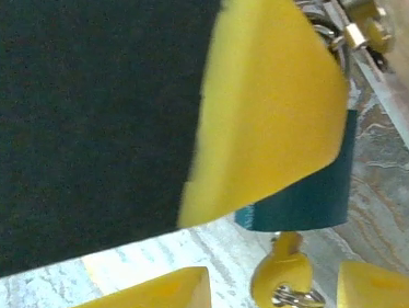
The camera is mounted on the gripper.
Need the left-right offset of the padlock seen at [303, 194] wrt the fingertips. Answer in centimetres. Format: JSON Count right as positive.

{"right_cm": 0.6}

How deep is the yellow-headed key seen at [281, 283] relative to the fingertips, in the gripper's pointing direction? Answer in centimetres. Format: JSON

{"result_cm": 1.3}

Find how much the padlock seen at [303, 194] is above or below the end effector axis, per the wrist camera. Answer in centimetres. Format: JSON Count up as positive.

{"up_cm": 1.8}

